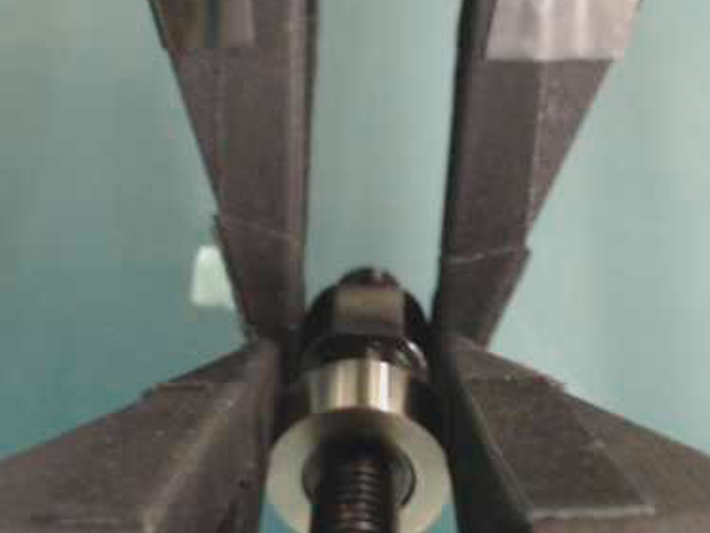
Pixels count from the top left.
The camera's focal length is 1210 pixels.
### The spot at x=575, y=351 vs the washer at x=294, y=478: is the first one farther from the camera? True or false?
True.

